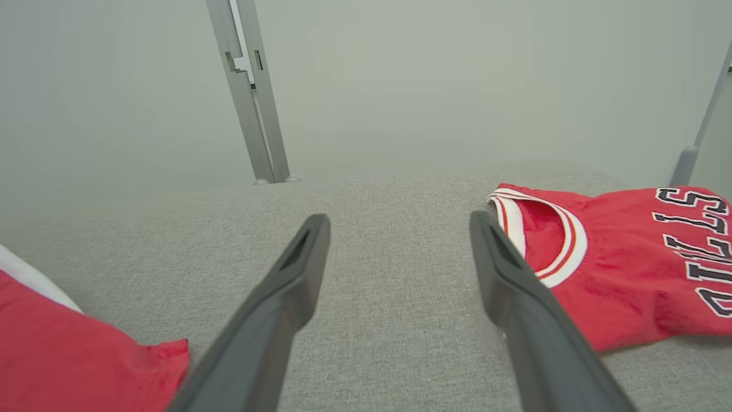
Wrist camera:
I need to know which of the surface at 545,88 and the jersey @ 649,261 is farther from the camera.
Between the surface at 545,88 and the jersey @ 649,261, the object deeper in the scene is the surface at 545,88.
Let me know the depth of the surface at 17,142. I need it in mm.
From the viewpoint of this photo, the surface at 17,142 is 737 mm away.
